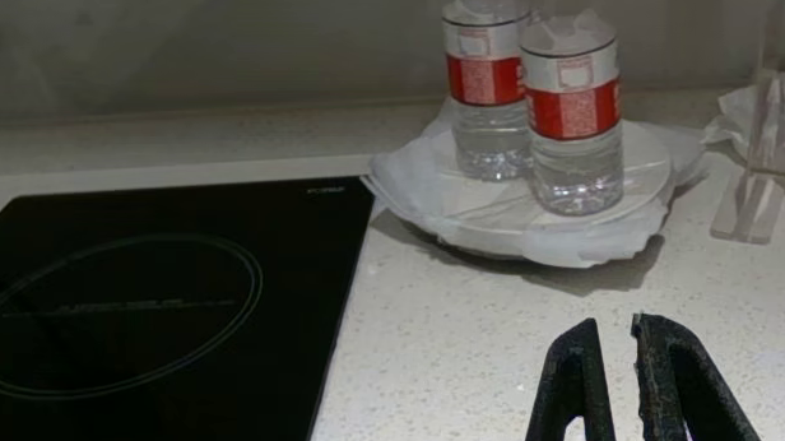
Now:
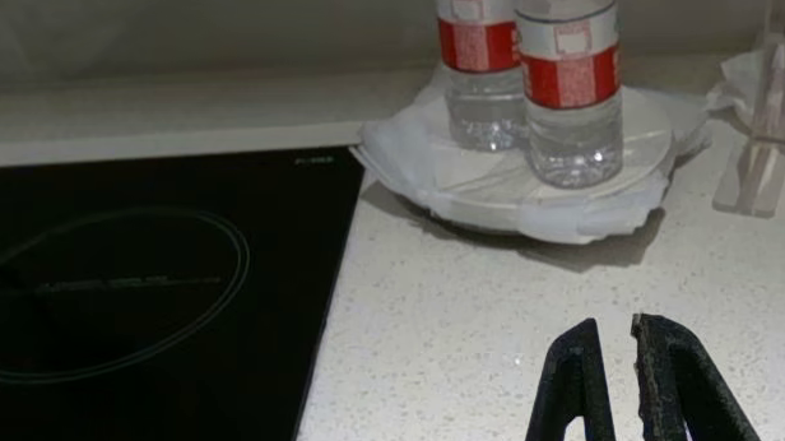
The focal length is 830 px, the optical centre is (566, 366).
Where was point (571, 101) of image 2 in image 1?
[574, 132]
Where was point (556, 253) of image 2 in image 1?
[559, 277]
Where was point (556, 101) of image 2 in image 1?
[559, 131]
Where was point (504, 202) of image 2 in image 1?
[508, 228]
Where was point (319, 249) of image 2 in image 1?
[329, 273]
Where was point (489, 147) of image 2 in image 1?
[495, 177]
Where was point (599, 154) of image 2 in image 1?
[600, 183]
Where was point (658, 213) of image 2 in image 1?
[657, 239]
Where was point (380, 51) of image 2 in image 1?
[390, 87]
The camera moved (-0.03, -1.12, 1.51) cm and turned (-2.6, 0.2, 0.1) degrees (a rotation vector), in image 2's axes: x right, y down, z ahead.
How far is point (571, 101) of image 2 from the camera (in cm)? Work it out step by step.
In image 1: (574, 132)
Lens distortion: small
Without the rotation = (574, 132) rotated by (2.6, -0.2, -0.1) degrees = (571, 91)
Disparity in y = 91 - 101 = -10 px
Pixels from centre = 91 - 366 = -275 px
Depth = (focal length · move down - pixels from centre · move ahead) / disparity = (830 · (-1.12) - (-275) · 1.51) / (-10) = (-929.6 - (-415.25)) / (-10) = -514.35 / (-10) = 51.4 cm
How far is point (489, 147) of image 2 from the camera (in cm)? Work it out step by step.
In image 1: (495, 177)
Lens distortion: small
Without the rotation = (495, 177) rotated by (2.6, -0.2, -0.1) degrees = (491, 137)
Disparity in y = 137 - 147 = -10 px
Pixels from centre = 137 - 366 = -229 px
Depth = (focal length · move down - pixels from centre · move ahead) / disparity = (830 · (-1.12) - (-229) · 1.51) / (-10) = (-929.6 - (-345.79)) / (-10) = -583.81 / (-10) = 58.4 cm
